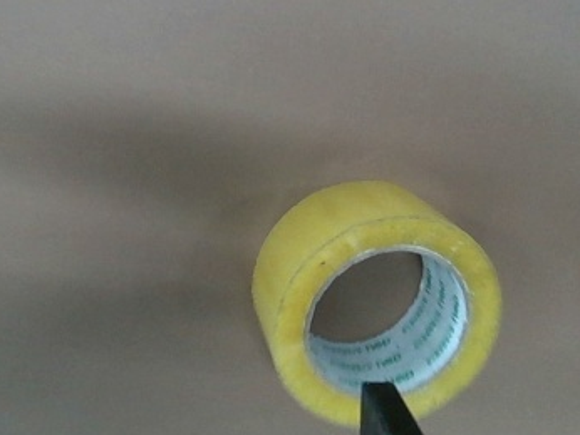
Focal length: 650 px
**I need the width of the tape. [millimeters]**
108

